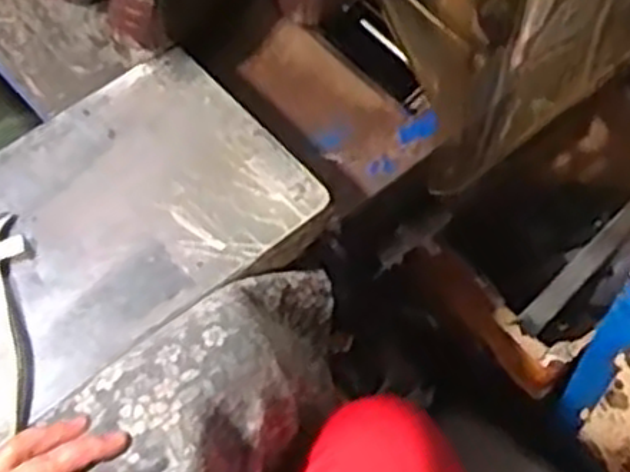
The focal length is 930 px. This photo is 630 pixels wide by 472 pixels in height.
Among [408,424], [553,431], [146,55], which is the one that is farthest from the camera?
[553,431]

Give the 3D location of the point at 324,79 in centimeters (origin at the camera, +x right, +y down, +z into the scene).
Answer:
(0.9, -15.3, 91.0)

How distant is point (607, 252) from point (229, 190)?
2.053 ft

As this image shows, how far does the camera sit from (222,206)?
754 mm

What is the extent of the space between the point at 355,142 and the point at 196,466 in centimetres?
38.0

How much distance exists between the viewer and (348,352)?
3.627 ft

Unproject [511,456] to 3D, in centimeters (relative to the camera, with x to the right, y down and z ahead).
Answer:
(25.2, 28.3, 119.2)

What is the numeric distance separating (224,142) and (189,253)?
109 millimetres

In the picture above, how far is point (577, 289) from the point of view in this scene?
3.823ft

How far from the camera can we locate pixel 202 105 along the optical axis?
81.4cm

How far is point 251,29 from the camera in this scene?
3.086ft

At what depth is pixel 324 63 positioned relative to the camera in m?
0.918

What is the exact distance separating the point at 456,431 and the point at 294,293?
538 mm

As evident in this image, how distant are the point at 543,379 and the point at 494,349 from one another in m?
0.074

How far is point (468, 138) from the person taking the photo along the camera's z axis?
0.833 meters

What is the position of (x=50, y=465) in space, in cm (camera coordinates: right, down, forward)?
(-16.4, 14.3, 58.8)

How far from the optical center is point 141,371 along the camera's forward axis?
62.9 centimetres

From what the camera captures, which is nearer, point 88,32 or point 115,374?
point 115,374

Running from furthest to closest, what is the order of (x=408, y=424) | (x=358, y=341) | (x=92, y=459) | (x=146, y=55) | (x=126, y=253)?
(x=358, y=341), (x=146, y=55), (x=126, y=253), (x=408, y=424), (x=92, y=459)

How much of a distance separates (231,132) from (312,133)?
0.362ft

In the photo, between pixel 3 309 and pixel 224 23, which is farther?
pixel 224 23

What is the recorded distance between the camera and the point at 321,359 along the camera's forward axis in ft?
2.617

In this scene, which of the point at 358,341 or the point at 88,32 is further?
the point at 358,341
